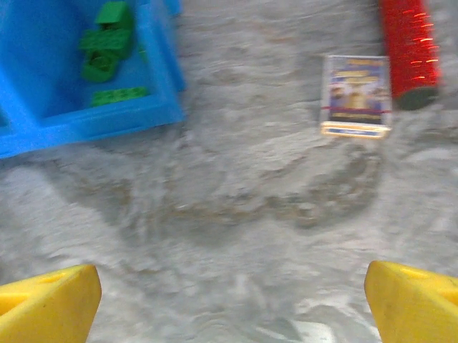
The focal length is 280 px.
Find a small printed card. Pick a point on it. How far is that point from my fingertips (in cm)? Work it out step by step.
Where the fingertips would meet: at (233, 277), depth ≈ 9.3 cm
Small printed card: at (356, 95), depth ≈ 27.4 cm
Forward = object depth − fingertip depth = 27.4 − 9.3 = 18.1 cm
Right of the fingertips ≈ 12.3 cm
Down from the fingertips ≈ -11.1 cm
Straight-line distance = √(forward² + right² + down²) = √(18.1² + 12.3² + (-11.1)²) = 24.5 cm
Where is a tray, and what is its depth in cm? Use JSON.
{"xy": [86, 121], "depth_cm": 27.5}
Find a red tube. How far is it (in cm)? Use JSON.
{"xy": [408, 46], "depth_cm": 26.7}
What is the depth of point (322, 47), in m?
0.328
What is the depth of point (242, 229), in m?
0.260
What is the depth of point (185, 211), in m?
0.275
